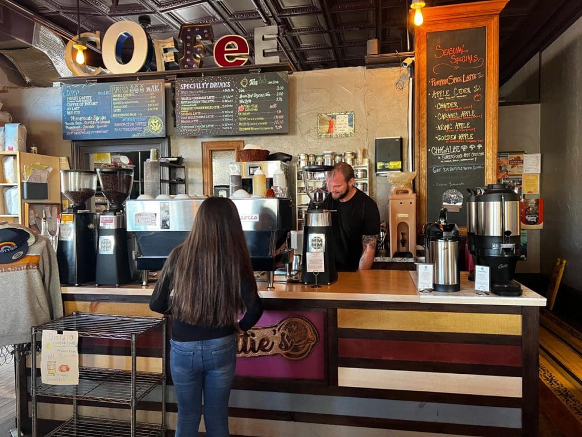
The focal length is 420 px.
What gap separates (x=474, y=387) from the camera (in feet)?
6.56

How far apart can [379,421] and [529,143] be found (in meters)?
5.26

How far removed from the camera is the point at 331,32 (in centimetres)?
584

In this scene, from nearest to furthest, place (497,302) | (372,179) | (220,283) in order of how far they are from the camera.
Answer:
(220,283) < (497,302) < (372,179)

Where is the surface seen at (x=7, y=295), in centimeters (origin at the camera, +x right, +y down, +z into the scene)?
(-148, 40, 217)

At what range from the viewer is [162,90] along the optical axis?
4875 mm

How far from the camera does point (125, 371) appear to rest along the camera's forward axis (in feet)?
7.78

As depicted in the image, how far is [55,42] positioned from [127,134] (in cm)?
147

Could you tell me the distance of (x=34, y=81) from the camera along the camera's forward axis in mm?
6113

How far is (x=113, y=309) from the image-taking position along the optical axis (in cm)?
238

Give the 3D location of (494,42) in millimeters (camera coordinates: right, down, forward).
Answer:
(1963, -1690, 4016)

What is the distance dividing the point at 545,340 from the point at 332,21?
4.51m

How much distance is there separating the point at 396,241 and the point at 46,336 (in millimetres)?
3155

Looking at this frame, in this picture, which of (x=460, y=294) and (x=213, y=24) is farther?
(x=213, y=24)

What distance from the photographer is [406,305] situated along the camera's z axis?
6.73 ft

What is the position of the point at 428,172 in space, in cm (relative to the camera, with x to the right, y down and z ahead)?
(141, -47, 425)

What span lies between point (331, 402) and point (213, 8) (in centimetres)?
475

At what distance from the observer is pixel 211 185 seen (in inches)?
195

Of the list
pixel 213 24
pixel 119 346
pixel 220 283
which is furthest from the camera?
pixel 213 24

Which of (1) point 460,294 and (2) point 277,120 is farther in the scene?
(2) point 277,120

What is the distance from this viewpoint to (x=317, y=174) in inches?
156

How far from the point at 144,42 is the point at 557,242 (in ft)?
18.5
